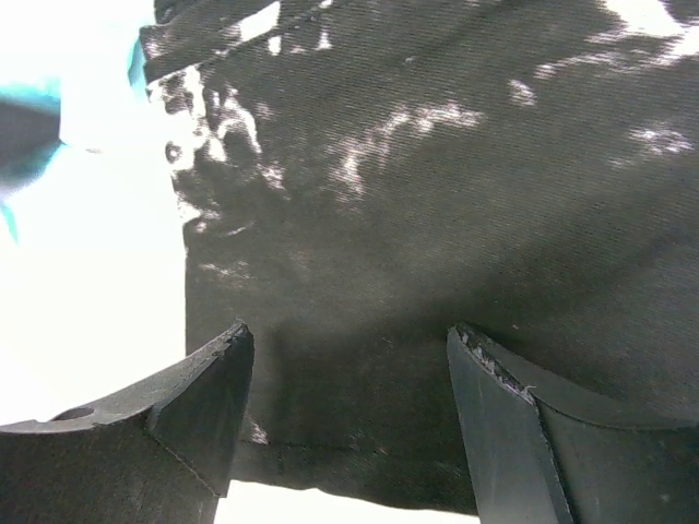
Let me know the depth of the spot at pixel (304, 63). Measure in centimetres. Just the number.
15.7
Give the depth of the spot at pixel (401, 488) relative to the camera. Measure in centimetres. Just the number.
16.8
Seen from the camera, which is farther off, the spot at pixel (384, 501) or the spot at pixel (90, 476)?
spot at pixel (384, 501)
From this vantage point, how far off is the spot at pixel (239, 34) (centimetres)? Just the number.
16.2
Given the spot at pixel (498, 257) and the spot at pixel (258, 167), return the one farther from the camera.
spot at pixel (258, 167)
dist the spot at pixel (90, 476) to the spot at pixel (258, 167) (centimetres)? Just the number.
13.6
